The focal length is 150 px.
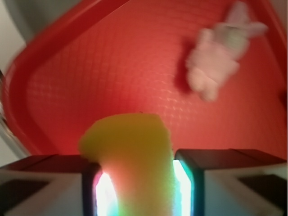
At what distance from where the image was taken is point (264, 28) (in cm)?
14.1

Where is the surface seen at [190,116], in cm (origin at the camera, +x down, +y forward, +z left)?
(0.7, 16.6, -6.0)

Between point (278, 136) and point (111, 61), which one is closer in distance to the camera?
point (111, 61)

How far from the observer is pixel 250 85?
16.3cm

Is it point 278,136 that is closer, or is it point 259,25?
point 259,25

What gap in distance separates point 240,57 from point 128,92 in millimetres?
130

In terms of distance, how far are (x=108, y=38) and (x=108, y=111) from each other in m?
0.075

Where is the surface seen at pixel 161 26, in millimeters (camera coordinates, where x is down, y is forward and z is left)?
(-85, 147, -25)

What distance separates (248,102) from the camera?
0.166 m

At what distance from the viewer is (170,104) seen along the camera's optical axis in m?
0.162

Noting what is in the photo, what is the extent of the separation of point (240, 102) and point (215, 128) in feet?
0.137

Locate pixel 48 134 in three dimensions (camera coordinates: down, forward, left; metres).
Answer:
(0.027, 0.161, 0.098)

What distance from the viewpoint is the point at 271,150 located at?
18.0 centimetres

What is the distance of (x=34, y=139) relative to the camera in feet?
0.486

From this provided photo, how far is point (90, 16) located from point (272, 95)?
224 mm

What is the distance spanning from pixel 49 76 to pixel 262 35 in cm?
23.9

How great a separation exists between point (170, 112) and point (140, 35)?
0.284 ft

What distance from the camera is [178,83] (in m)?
0.159

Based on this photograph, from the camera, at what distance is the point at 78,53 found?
148mm

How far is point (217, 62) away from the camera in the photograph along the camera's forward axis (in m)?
0.127
